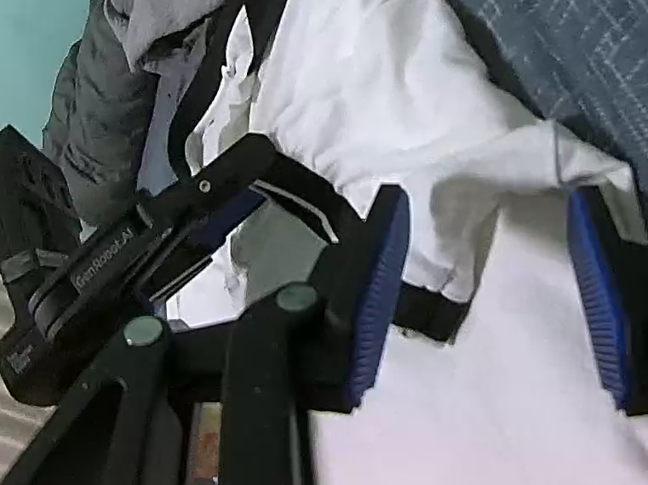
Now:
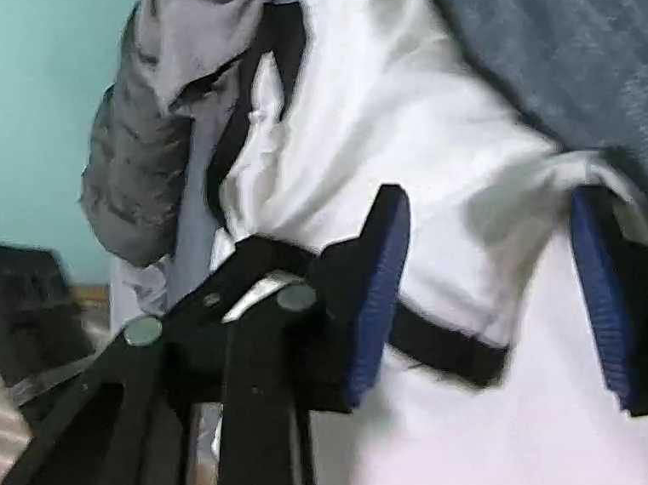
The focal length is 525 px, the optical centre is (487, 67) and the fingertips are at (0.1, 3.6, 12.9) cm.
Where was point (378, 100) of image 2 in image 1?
[357, 48]
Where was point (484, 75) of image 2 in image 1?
[463, 31]
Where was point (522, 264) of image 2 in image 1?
[488, 219]
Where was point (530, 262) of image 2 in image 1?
[496, 217]
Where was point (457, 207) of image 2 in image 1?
[432, 166]
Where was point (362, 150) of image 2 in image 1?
[336, 105]
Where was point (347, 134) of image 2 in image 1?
[322, 89]
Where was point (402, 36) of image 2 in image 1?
out of view
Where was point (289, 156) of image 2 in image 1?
[259, 110]
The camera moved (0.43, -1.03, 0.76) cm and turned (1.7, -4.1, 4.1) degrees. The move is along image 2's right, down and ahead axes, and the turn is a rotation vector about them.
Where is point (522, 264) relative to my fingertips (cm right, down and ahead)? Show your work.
In image 1: (488, 219)
Lens distortion: too large to triangulate
Depth ~ 12.6 cm
Right of the camera ~ 0.9 cm
Down from the camera ~ 5.0 cm
From the fingertips = (right, down, depth) - fingertips = (0.9, 5.0, 12.6) - (0.1, 3.6, 12.9) = (0.8, 1.4, -0.3) cm
Would closing now pinch that exact spot? maybe
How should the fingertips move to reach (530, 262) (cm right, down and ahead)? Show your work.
In image 1: (496, 217)
Lens distortion: too large to triangulate
Depth ~ 12.6 cm
Right of the camera ~ 1.1 cm
Down from the camera ~ 4.9 cm
From the fingertips = (right, down, depth) - fingertips = (1.1, 4.9, 12.6) - (0.1, 3.6, 12.9) = (1.0, 1.3, -0.3) cm
Would closing now pinch that exact spot? maybe
